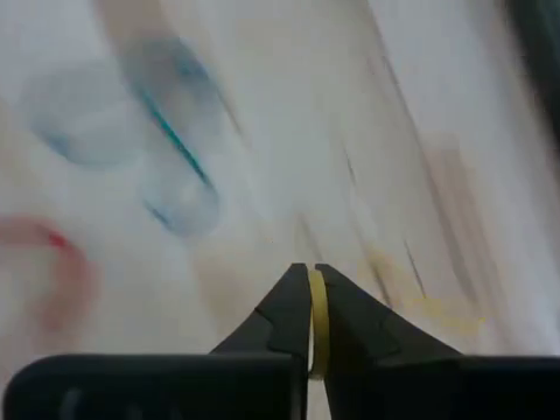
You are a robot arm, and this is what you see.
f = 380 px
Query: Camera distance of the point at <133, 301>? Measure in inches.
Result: About 5.9 inches.
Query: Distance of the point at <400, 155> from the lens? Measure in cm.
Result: About 19.9 centimetres.
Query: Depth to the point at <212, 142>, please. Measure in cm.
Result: About 16.9 centimetres.
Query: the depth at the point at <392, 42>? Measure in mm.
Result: About 206 millimetres.
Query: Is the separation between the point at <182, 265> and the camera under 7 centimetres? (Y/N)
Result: N.
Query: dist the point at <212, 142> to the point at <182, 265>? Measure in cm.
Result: About 5.5 centimetres.
